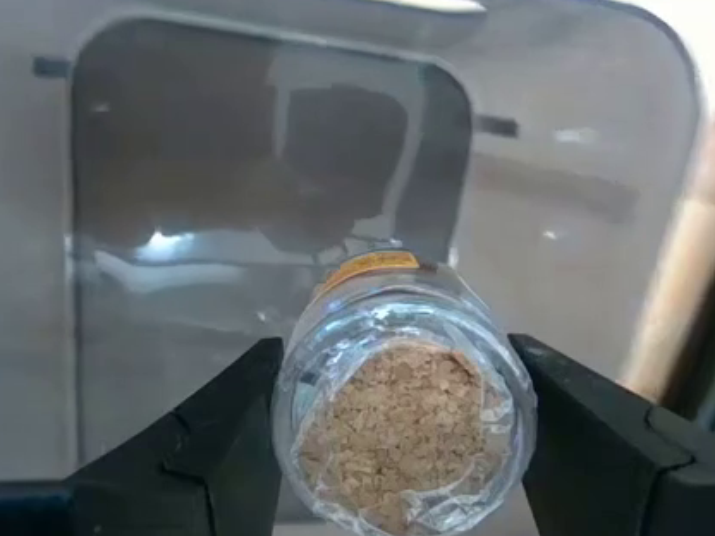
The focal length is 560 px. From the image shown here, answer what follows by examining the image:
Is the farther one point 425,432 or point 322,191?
point 322,191

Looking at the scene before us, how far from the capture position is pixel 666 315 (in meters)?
0.235

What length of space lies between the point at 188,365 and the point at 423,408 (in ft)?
0.422

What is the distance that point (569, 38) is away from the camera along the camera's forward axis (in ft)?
0.609

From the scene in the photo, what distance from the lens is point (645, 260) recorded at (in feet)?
0.731

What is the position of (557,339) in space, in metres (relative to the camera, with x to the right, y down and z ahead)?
(0.081, 0.029, 0.226)

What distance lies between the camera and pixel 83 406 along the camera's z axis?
0.189m

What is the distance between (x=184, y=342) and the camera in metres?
0.190

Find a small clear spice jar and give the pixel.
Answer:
(403, 418)

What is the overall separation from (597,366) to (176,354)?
6.69 inches

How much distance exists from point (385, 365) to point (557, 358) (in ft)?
0.103

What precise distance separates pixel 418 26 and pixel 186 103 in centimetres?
7.5

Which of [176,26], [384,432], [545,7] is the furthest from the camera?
[545,7]

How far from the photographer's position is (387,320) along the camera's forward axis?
0.286 ft

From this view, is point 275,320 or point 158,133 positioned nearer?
point 158,133

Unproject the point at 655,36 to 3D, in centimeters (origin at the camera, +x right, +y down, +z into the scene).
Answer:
(10.3, -8.0, 19.3)

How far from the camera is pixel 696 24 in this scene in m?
0.195

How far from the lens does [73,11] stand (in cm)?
15.0
